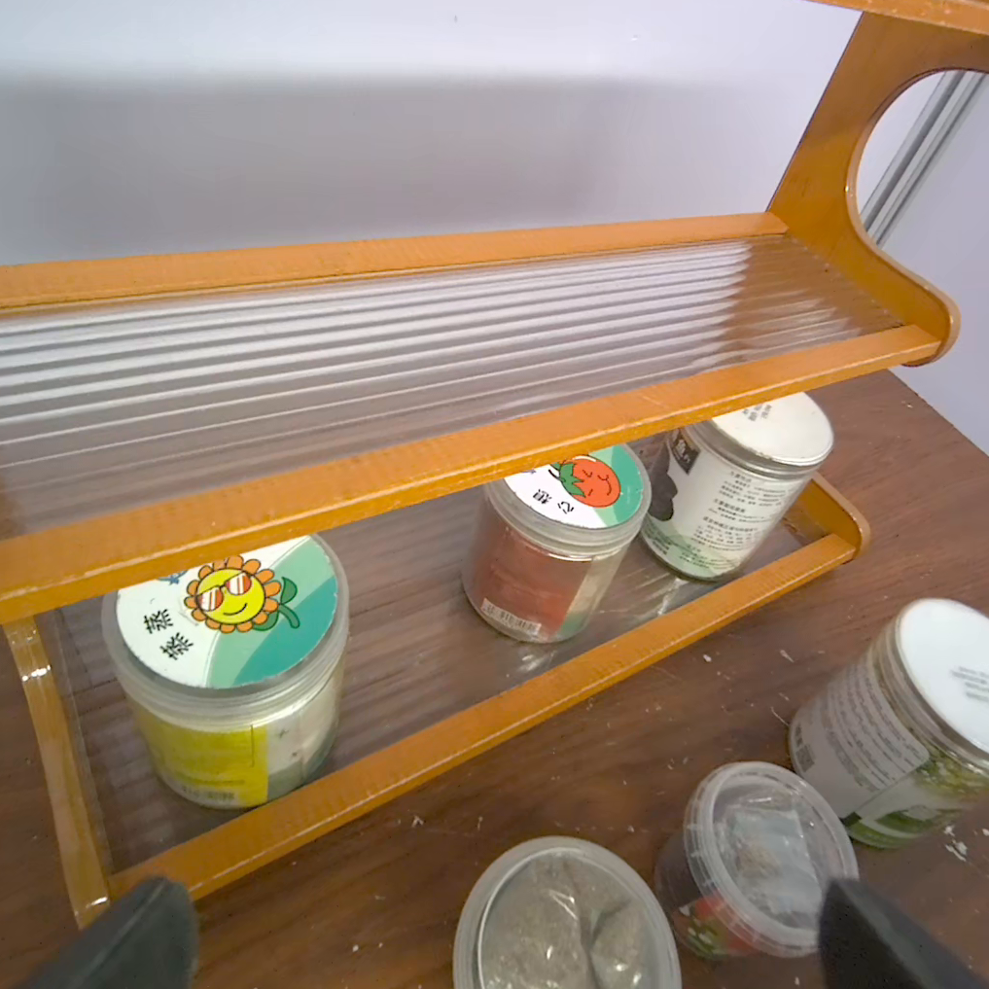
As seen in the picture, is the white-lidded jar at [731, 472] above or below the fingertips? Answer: above
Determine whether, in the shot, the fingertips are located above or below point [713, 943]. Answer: above
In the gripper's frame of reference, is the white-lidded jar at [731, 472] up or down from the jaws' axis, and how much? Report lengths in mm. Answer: 55 down
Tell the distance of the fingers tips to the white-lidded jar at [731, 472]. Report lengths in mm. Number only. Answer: 308
